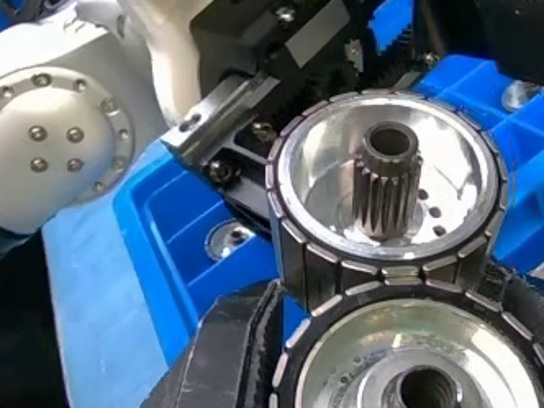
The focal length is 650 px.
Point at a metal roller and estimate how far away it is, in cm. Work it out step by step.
Position in the image: (385, 185)
Opposite edges: (270, 210), (505, 175)
Span in pixels = √((505 - 270)² + (210 - 175)²) = 238 px
Actual span ≈ 3.5 cm
Depth = focal length × actual span / span in pixels = 650 × 3.5 / 238 = 9.6 cm
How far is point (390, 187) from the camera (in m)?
0.091
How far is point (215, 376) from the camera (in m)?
0.075
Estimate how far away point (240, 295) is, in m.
0.094
